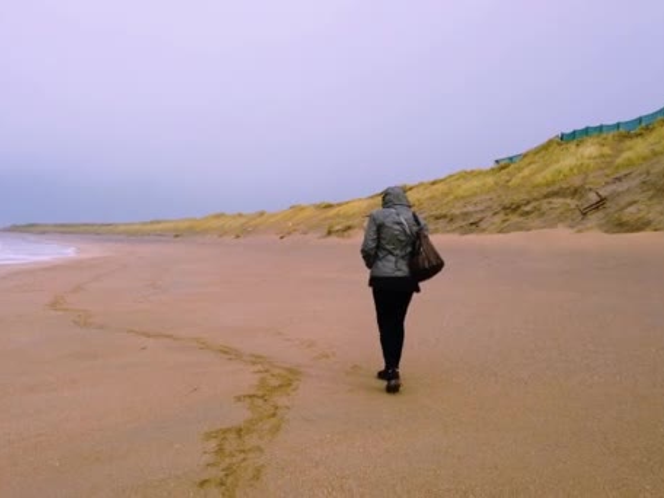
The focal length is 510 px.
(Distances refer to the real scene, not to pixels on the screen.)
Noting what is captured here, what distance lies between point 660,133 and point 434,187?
52.7 feet

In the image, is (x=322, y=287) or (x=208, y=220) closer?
(x=322, y=287)

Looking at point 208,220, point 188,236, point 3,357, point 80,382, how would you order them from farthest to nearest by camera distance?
point 208,220 > point 188,236 > point 3,357 > point 80,382

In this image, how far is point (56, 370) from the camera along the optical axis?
173 inches

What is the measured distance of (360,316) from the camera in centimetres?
683

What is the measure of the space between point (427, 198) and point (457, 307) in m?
27.2

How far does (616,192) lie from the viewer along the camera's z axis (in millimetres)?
16033

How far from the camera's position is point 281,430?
311cm

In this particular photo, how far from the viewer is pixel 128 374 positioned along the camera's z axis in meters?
4.26

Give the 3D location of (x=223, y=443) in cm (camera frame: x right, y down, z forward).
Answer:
(-63, 113, 291)

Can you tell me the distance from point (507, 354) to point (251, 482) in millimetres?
2975

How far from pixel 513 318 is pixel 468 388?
2.46m

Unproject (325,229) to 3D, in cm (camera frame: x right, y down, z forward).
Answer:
(-48, -139, 3598)

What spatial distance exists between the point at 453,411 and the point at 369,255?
4.31 feet

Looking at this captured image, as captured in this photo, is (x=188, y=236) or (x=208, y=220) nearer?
(x=188, y=236)

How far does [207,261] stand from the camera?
17736 mm

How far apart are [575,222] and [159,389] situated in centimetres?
1523

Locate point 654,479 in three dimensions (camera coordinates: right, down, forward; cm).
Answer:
(153, 109, 246)

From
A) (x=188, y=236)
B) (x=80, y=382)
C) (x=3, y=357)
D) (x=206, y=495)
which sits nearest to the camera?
(x=206, y=495)

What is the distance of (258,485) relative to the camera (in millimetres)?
2449

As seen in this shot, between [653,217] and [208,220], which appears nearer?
[653,217]

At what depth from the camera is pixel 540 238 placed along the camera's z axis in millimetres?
15134

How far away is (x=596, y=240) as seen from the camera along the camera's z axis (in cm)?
1277
